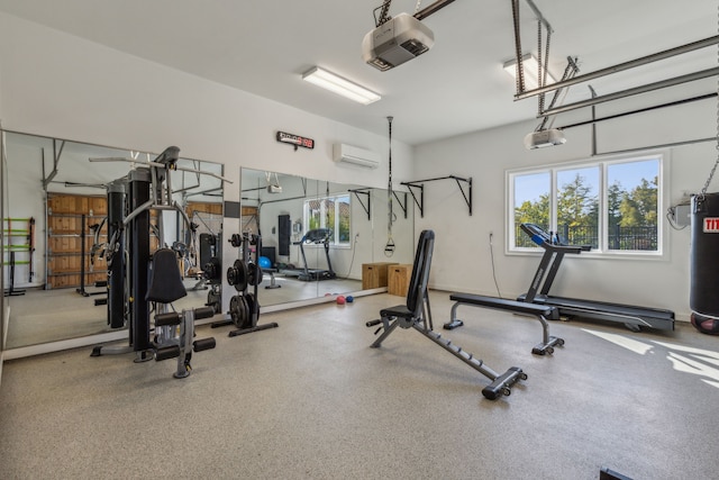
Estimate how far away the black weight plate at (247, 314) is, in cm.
400.8
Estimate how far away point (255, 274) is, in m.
3.980
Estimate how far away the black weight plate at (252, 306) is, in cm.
404.3
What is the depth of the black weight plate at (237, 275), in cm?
399.2
